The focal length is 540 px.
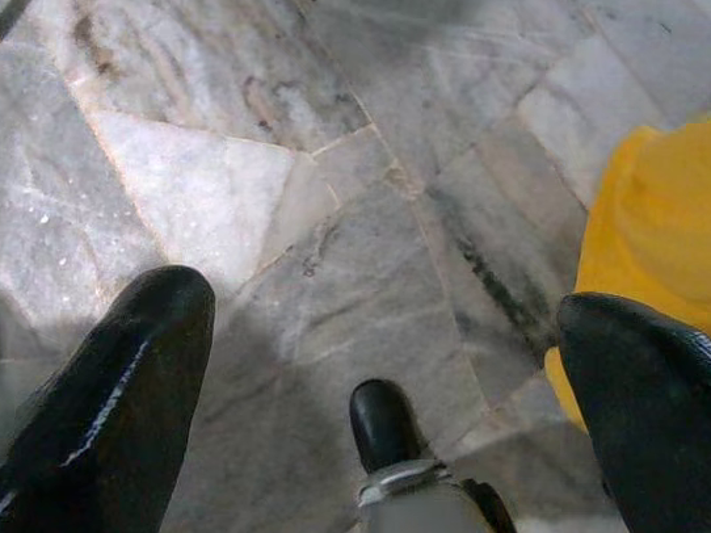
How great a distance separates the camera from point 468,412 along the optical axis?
0.65 m

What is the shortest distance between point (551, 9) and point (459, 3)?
0.12m

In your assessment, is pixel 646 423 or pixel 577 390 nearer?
pixel 646 423

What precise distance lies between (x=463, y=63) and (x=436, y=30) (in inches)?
2.23

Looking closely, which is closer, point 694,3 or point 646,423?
point 646,423

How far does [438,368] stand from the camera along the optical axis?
65.5 cm

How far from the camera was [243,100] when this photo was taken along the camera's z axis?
0.69 m

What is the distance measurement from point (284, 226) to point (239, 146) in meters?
0.12

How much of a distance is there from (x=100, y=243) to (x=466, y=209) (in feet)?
1.51

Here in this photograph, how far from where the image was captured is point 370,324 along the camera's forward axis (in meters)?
0.66

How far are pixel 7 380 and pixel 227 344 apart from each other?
275 millimetres

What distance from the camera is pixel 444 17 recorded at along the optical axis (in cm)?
70.0

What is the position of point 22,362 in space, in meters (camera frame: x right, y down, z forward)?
(-0.410, 0.119, 0.655)

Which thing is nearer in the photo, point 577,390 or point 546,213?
point 577,390

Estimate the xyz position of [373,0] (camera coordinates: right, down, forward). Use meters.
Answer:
(0.023, -0.348, 0.700)

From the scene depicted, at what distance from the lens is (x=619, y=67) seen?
0.70 metres

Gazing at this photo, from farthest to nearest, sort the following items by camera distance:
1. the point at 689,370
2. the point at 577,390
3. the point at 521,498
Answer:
the point at 521,498 → the point at 577,390 → the point at 689,370

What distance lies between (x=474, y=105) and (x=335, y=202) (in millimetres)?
220

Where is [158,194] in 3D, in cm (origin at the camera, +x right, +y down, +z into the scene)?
(-24.9, -9.0, 67.3)

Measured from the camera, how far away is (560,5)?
70.8cm

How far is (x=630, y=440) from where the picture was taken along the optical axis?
0.261 feet

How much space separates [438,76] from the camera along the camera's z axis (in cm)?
69.2

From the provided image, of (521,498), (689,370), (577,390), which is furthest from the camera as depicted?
(521,498)
